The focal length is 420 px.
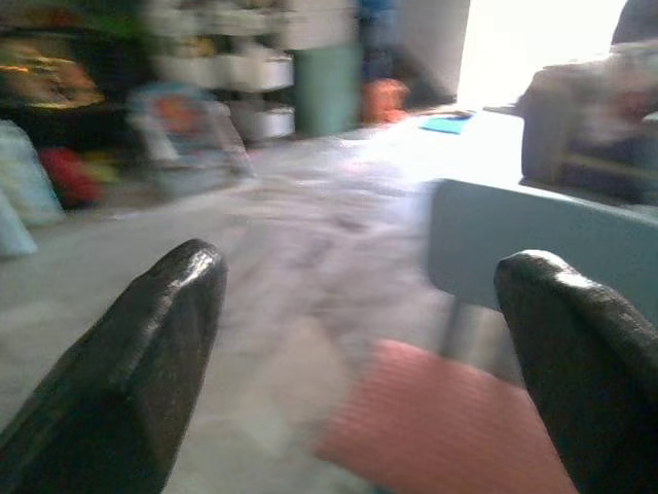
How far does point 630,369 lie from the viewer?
6.3 centimetres

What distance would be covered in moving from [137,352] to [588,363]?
7.3 cm

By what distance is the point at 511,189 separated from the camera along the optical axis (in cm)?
59.9

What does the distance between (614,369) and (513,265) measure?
1.34 inches

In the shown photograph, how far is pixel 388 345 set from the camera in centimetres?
76.2

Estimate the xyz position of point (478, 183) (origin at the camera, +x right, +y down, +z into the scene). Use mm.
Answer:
(221, -80, 622)

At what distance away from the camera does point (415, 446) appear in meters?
0.575

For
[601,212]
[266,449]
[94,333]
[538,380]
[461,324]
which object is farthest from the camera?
[266,449]

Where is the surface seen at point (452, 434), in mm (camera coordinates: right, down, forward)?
(170, 273, 575)

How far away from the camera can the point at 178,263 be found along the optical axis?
0.274 ft

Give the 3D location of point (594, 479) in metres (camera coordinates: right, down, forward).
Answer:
(0.045, 0.041, 0.071)

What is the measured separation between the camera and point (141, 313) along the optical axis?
0.068 m

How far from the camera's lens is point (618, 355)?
64 millimetres

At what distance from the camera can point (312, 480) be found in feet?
2.934

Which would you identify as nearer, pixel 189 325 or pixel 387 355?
pixel 189 325

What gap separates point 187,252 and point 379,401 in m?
0.616

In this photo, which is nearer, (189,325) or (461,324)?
(189,325)

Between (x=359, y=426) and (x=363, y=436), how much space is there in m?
0.017

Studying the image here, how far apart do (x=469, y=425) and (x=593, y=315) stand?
1.940ft

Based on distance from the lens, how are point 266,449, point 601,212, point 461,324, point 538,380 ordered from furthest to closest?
1. point 266,449
2. point 461,324
3. point 601,212
4. point 538,380

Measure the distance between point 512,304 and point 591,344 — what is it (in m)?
0.027

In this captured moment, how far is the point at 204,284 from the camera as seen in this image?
0.087 m
